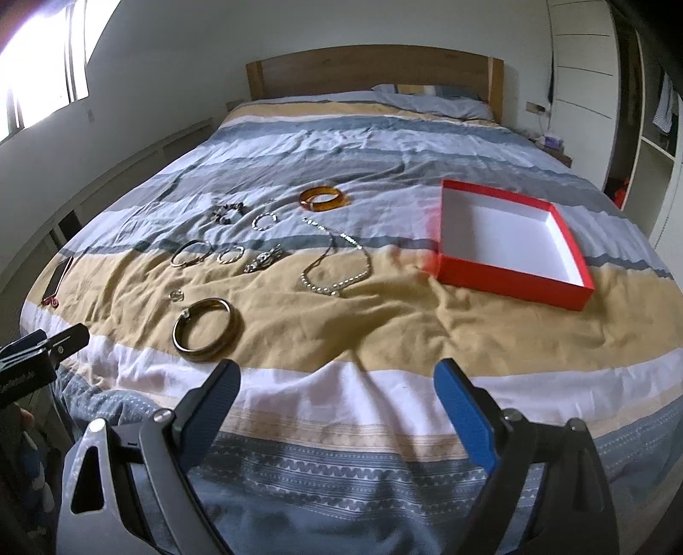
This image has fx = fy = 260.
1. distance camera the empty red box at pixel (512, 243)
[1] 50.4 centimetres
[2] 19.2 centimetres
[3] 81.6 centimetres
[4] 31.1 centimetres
[4] 31.1 centimetres
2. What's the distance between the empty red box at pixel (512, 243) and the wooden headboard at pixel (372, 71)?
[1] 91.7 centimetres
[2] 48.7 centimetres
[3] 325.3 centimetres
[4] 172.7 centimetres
[4] 172.7 centimetres
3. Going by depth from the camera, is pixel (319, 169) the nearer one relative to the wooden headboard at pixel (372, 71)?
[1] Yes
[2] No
[1] Yes
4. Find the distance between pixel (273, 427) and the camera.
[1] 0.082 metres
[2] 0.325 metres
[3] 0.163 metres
[3] 0.163 metres
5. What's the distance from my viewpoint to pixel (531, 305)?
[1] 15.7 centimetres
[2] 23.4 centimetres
[2] 23.4 centimetres
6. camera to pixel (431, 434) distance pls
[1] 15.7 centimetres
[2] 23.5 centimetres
[1] 15.7 centimetres
